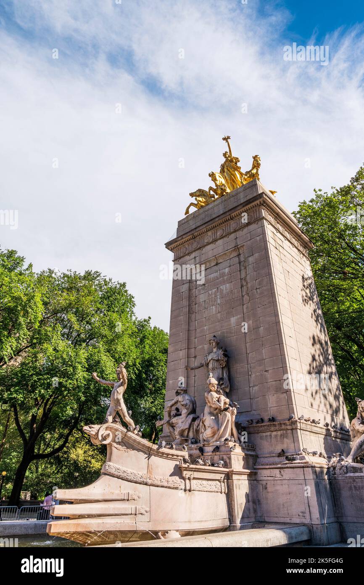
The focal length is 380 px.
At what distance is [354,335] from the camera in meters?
22.3

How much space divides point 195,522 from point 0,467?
37543mm

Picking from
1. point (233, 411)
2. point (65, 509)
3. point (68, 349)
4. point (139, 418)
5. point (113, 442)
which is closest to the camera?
point (65, 509)

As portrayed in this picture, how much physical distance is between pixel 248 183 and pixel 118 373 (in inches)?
459

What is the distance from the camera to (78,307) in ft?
90.2

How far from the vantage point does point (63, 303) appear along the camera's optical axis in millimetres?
27016

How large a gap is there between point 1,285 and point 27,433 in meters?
16.3

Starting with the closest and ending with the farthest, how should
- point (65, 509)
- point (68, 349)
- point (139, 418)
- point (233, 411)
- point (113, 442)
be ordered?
point (65, 509) → point (113, 442) → point (233, 411) → point (68, 349) → point (139, 418)

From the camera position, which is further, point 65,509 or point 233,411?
point 233,411

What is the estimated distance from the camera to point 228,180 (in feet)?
65.5

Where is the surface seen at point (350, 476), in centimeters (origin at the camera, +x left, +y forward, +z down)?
(-500, 1116, 547)

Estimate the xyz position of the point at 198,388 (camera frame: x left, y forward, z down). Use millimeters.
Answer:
(-680, 15375, 3931)

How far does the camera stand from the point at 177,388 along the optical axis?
15805 mm

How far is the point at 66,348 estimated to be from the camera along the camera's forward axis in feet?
77.8

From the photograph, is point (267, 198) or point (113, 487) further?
point (267, 198)

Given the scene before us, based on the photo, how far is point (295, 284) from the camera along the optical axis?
17.1m

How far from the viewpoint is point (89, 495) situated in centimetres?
782

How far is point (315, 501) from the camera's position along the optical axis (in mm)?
10484

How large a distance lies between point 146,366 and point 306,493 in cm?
2050

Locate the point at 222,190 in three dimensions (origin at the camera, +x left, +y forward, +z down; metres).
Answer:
(-2.12, 19.41, -5.24)

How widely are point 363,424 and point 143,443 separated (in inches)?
274

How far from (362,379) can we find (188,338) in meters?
11.4

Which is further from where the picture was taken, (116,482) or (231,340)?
(231,340)
